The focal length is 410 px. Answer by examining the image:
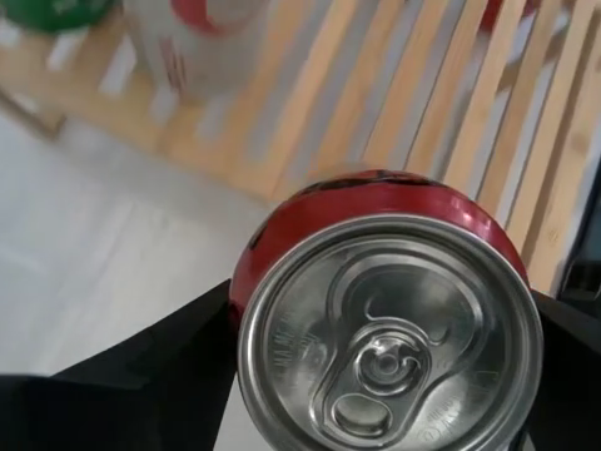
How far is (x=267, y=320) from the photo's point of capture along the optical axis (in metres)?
0.08

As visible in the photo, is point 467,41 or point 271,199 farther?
point 467,41

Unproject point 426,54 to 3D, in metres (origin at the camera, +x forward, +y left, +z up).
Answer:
(0.275, -0.086, 0.117)

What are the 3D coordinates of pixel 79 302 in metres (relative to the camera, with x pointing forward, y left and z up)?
(0.355, 0.192, -0.067)

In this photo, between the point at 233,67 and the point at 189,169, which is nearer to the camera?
the point at 233,67

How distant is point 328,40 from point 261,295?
0.22 m

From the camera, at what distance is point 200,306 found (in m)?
0.09

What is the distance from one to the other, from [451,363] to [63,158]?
0.39 m

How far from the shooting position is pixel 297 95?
0.24 m

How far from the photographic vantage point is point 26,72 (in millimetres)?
207

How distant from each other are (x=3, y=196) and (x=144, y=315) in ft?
0.51

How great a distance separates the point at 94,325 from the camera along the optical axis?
35.6 centimetres

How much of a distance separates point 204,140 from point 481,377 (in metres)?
0.19

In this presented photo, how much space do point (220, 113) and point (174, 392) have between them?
0.19 m

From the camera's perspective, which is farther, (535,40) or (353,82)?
(535,40)

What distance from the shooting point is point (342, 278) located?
0.08 m

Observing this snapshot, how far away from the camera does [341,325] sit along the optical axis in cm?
7.9

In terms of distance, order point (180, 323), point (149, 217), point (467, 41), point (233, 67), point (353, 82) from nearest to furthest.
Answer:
1. point (180, 323)
2. point (233, 67)
3. point (353, 82)
4. point (467, 41)
5. point (149, 217)

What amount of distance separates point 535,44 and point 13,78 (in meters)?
0.34

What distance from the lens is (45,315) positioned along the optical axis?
0.35 metres

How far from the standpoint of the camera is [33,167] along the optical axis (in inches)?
14.13

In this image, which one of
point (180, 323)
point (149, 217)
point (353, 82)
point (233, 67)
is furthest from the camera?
point (149, 217)

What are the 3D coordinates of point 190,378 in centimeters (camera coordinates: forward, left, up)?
(7.1, 1.9, -2.7)
